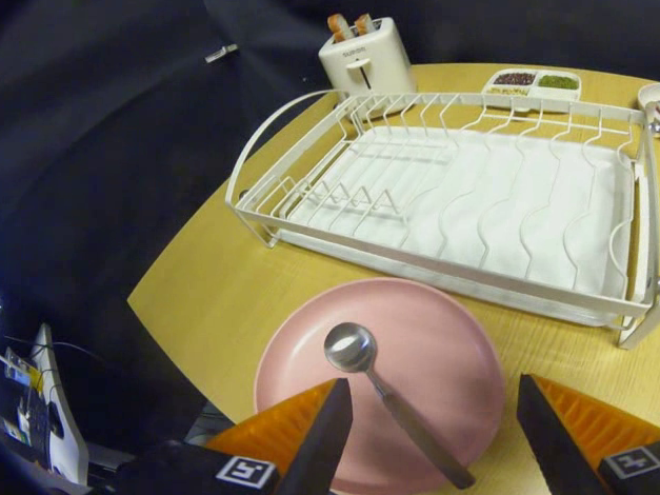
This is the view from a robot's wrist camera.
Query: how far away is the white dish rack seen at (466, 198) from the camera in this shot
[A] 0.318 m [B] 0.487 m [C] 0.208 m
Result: [A]
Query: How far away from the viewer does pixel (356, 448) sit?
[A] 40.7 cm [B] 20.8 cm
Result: [B]
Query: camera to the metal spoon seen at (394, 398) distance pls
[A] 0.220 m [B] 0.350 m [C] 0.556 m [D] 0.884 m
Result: [A]
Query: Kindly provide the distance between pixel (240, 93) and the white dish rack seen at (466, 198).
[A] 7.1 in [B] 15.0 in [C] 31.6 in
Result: [C]
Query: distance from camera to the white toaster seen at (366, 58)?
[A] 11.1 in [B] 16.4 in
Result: [B]
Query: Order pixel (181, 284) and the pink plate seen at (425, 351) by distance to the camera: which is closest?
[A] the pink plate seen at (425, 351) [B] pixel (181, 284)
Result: [A]
